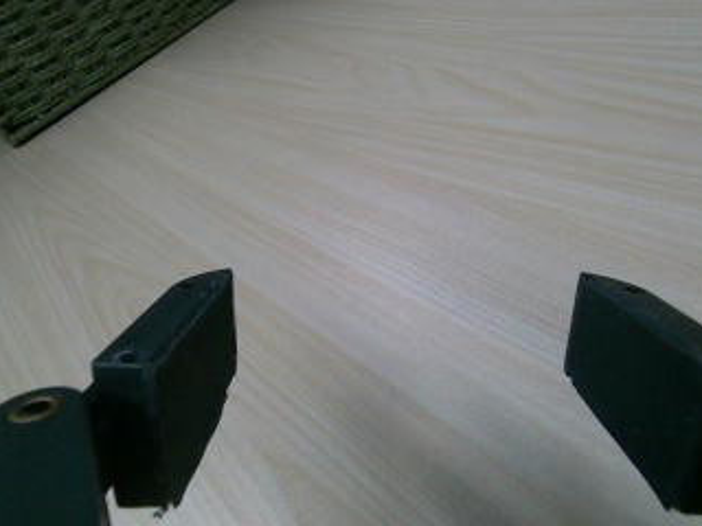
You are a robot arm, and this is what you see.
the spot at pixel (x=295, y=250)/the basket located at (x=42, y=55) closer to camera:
the spot at pixel (x=295, y=250)
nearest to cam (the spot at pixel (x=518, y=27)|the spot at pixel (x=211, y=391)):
the spot at pixel (x=211, y=391)
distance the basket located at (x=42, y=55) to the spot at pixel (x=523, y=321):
389 mm
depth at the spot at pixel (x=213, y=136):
280 mm
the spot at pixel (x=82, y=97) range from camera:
380 mm
